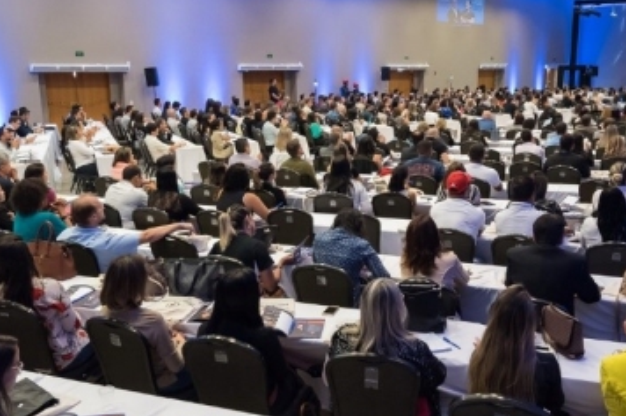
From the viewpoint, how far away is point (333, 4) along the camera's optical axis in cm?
2551

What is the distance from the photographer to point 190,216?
676 cm

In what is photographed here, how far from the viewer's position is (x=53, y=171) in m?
13.9

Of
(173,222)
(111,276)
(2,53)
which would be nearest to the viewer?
(111,276)

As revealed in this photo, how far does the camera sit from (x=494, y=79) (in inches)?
1337

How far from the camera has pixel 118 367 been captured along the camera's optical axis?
401 cm

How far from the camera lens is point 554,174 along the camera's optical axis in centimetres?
970

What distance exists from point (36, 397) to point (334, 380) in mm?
1353

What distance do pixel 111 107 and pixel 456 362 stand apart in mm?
18053

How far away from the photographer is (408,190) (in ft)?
26.6

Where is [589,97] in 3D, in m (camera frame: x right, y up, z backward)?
(10.19, 4.06, -25.50)

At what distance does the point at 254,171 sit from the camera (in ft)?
31.8

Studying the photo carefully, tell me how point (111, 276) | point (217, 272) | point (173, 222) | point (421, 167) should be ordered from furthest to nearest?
point (421, 167)
point (173, 222)
point (217, 272)
point (111, 276)

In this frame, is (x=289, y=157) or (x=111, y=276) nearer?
(x=111, y=276)

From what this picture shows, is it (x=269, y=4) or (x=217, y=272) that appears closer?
(x=217, y=272)

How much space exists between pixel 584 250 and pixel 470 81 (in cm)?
2767

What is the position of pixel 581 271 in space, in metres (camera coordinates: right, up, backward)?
(1.66, -0.39, -4.26)

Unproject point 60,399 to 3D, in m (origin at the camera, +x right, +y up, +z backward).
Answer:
(-1.15, -0.88, -3.33)

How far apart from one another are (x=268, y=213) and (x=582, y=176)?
5.03 meters

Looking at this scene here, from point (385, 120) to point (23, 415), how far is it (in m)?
15.7

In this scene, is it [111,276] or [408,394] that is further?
[111,276]

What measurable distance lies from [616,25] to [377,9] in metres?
16.6

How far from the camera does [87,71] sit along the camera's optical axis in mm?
19236
